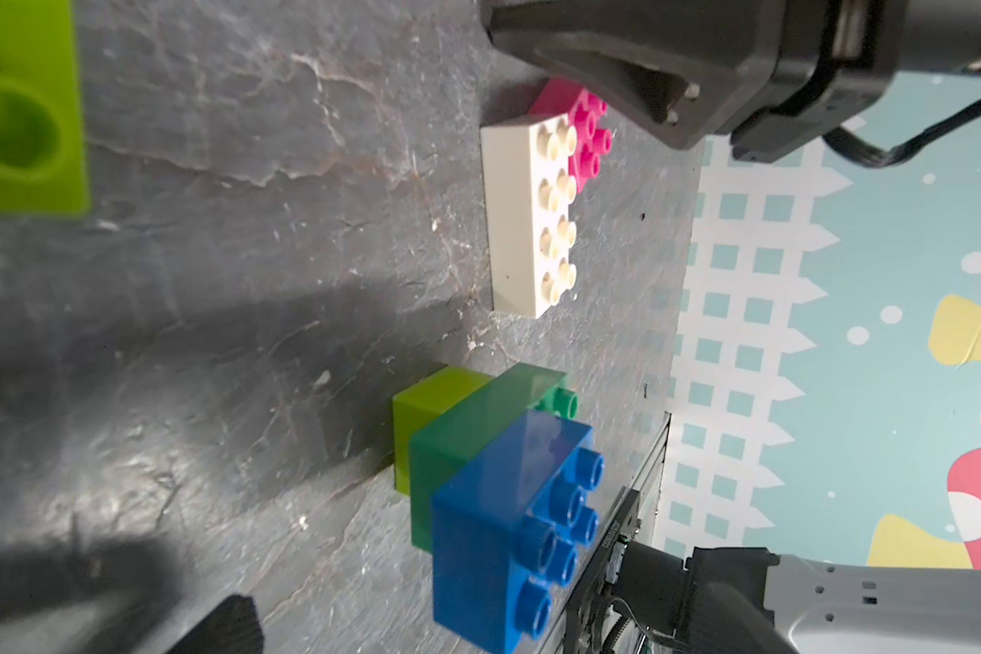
### Does the blue brick located at (513, 515) stretch wider than 0.57 inches? Return JSON.
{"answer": true}

### Please tell me the depth of the blue brick located at (513, 515) as seen from the camera. (in inches) Return JSON.
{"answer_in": 4}

